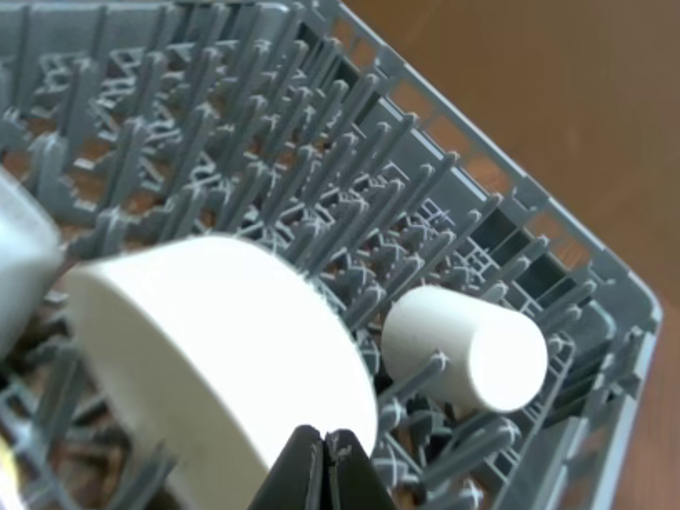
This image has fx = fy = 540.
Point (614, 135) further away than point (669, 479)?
yes
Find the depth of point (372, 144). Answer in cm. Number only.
45.8
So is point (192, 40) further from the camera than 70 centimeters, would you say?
no
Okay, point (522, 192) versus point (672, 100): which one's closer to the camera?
point (522, 192)
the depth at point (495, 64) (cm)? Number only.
78.5
